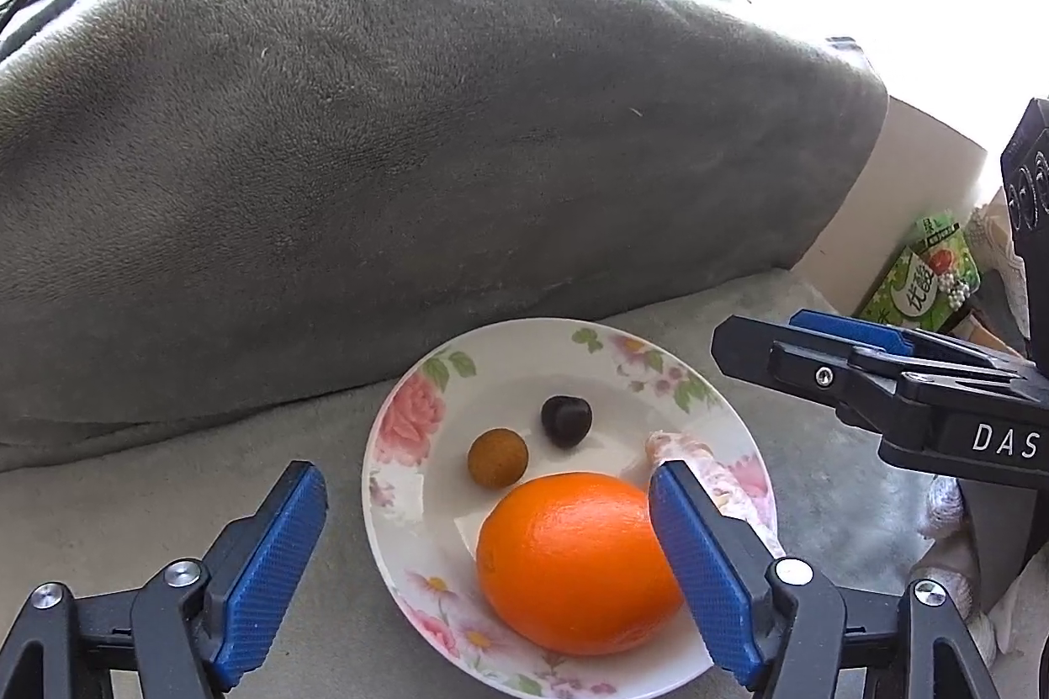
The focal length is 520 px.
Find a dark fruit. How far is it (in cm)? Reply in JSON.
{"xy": [565, 418], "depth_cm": 23.2}
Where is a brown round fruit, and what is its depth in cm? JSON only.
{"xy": [500, 456], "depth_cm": 20.8}
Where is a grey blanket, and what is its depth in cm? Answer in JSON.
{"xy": [238, 182], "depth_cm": 13.7}
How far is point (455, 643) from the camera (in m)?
0.148
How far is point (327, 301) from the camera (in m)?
0.199
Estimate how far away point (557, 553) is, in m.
0.144
